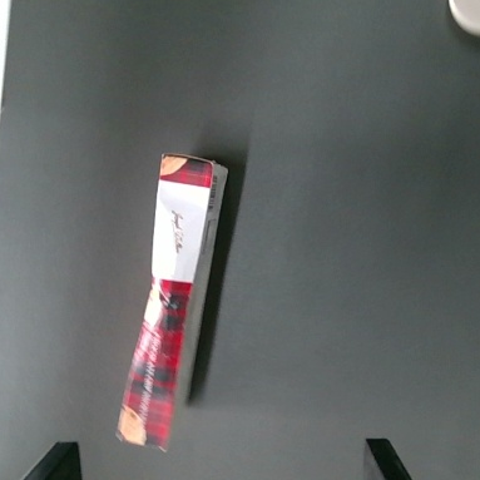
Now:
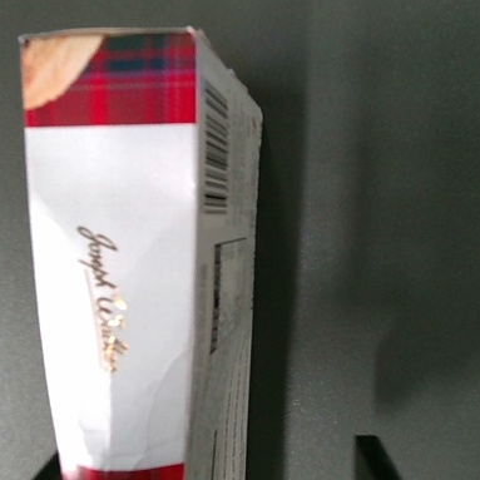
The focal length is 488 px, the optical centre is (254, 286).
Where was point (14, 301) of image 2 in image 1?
[107, 229]
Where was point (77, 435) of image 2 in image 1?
[162, 268]
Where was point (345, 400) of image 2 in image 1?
[244, 287]
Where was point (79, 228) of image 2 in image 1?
[172, 211]
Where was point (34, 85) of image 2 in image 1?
[164, 169]
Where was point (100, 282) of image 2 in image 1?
[177, 227]
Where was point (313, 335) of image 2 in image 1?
[236, 259]
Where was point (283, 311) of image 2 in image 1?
[225, 248]
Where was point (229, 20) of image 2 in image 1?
[220, 131]
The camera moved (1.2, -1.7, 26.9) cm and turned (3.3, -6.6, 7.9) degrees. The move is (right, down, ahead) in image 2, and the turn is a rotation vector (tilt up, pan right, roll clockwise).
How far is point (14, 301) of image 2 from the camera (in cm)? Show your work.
Match in image 1: (107, 229)
Lens distortion: small
With the camera's turn undone = (107, 229) rotated by (-3.3, 6.6, -7.9) degrees = (163, 275)
Disparity in x = 163 - 14 = 149 px
Pixels from centre = 163 - 254 = -91 px
Depth = (focal length * move right - pixels from centre * move ahead) / disparity = (488 * 1.2 - (-91) * 26.9) / 149 = (585.6 - (-2447.9)) / 149 = 3033.5 / 149 = 20.4 cm
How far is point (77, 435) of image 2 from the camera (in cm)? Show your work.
Match in image 1: (162, 268)
Lens distortion: small
With the camera's turn undone = (162, 268) rotated by (-3.3, 6.6, -7.9) degrees = (219, 305)
Disparity in x = 219 - 77 = 142 px
Pixels from centre = 219 - 254 = -35 px
Depth = (focal length * move right - pixels from centre * move ahead) / disparity = (488 * 1.2 - (-35) * 26.9) / 142 = (585.6 - (-941.5)) / 142 = 1527.1 / 142 = 10.8 cm
